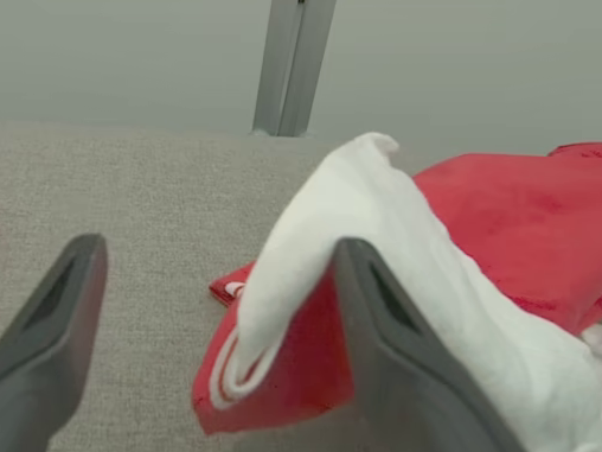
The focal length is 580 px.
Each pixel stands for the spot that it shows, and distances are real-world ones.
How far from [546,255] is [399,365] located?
22.5cm

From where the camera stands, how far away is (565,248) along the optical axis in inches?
11.49

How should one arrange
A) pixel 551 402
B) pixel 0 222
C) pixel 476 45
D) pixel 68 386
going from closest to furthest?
pixel 68 386
pixel 551 402
pixel 0 222
pixel 476 45

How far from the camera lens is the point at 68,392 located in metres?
0.079

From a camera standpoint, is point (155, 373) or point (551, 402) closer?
point (551, 402)

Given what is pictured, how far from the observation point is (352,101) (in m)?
0.782

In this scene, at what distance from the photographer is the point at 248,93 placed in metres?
0.739

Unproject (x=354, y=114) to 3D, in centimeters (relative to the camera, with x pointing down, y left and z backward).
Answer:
(-14.9, -6.9, -79.3)

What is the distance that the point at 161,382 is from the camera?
8.81 inches

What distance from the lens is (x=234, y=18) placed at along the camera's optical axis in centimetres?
68.3

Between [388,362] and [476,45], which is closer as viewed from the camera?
[388,362]

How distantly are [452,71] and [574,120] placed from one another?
0.698 feet

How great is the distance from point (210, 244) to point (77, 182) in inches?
3.84

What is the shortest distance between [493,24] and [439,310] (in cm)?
72.3

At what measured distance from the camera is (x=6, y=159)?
345 mm

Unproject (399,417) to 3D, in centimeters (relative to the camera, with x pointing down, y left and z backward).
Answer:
(2.6, -1.3, -8.1)

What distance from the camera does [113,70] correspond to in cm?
67.8

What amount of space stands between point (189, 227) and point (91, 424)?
0.440ft

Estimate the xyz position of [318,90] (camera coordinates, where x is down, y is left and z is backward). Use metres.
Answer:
(-0.176, -0.020, -0.762)

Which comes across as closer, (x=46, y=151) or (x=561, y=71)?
(x=46, y=151)

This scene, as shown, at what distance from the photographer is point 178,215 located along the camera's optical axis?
321mm

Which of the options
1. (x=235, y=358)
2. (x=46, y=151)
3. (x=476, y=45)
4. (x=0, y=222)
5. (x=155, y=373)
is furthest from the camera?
(x=476, y=45)

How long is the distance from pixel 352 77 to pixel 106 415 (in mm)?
631
